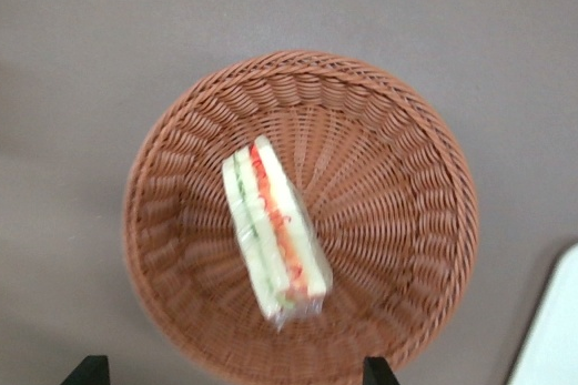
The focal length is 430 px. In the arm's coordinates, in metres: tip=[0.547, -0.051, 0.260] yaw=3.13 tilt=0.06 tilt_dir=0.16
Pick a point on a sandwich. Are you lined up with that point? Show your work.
Sandwich: at (274, 232)
Going straight down, the gripper lands at: (265, 266)
Offset right in the picture ~ 0.006 m
Offset up in the picture ~ 0.020 m
Picture right, in the arm's axes = (cos(yaw), sin(yaw)) = (cos(3.13), sin(3.13)) = (-1.000, 0.012)
Picture up, in the arm's axes = (-sin(yaw), cos(yaw)) = (-0.012, -1.000)
Move = offset right * picture right + offset up * picture up = 0.006 * (-1.000, 0.012) + 0.020 * (-0.012, -1.000) = (-0.006, -0.020) m
New position = tip + move = (0.547, -0.051) + (-0.006, -0.020) = (0.541, -0.071) m
Length of the move = sqrt((-0.006)**2 + (-0.020)**2) = 0.021 m
Lined up (within 0.02 m)? 0.021 >= 0.02, so no
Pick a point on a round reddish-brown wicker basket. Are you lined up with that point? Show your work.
Round reddish-brown wicker basket: at (401, 199)
Going straight down, the gripper lands at: (265, 266)
Offset right in the picture ~ 0.116 m
Offset up in the picture ~ 0.034 m
Picture right, in the arm's axes = (cos(yaw), sin(yaw)) = (cos(3.13), sin(3.13)) = (-1.000, 0.012)
Picture up, in the arm's axes = (-sin(yaw), cos(yaw)) = (-0.012, -1.000)
Move = offset right * picture right + offset up * picture up = 0.116 * (-1.000, 0.012) + 0.034 * (-0.012, -1.000) = (-0.116, -0.033) m
New position = tip + move = (0.547, -0.051) + (-0.116, -0.033) = (0.431, -0.084) m
Length of the move = sqrt((-0.116)**2 + (-0.033)**2) = 0.121 m
Lined up (within 0.02 m)? 0.121 >= 0.02, so no
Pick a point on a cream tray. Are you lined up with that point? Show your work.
Cream tray: at (570, 382)
Going straight down, the gripper lands at: (265, 266)
Offset right in the picture ~ 0.293 m
Offset up in the picture ~ -0.151 m
Picture right, in the arm's axes = (cos(yaw), sin(yaw)) = (cos(3.13), sin(3.13)) = (-1.000, 0.012)
Picture up, in the arm's axes = (-sin(yaw), cos(yaw)) = (-0.012, -1.000)
Move = offset right * picture right + offset up * picture up = 0.293 * (-1.000, 0.012) + (-0.151) * (-0.012, -1.000) = (-0.291, 0.155) m
New position = tip + move = (0.547, -0.051) + (-0.291, 0.155) = (0.256, 0.104) m
Length of the move = sqrt((-0.291)**2 + 0.155**2) = 0.330 m
Lined up (within 0.02 m)? 0.330 >= 0.02, so no
